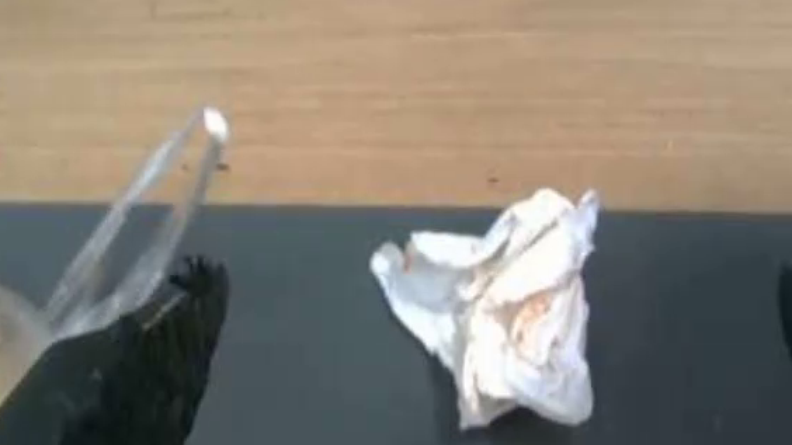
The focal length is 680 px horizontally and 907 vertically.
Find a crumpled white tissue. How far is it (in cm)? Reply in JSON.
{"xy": [506, 309], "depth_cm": 18.7}
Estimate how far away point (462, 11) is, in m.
0.33
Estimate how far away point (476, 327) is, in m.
0.19
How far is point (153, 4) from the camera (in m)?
0.33
